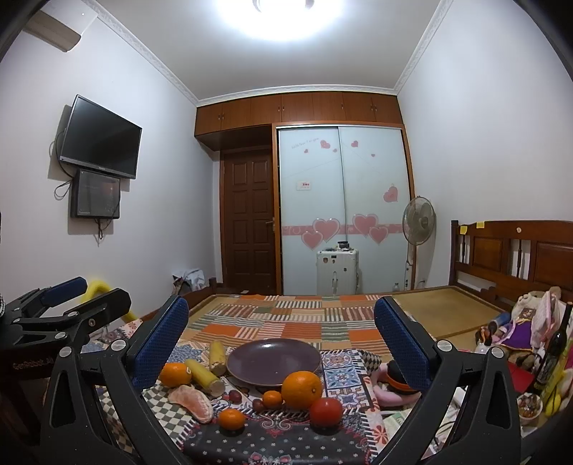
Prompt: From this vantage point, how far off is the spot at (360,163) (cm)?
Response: That's 220.3 cm.

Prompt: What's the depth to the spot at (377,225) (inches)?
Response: It's roughly 86.4 in from the lens.

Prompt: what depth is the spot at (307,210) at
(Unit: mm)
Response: Depth: 2326 mm.

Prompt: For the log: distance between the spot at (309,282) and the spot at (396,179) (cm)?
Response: Just about 148.9 cm.

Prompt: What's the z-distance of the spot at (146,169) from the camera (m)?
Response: I'd say 1.629 m.

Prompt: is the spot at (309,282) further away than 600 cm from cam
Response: Nope.

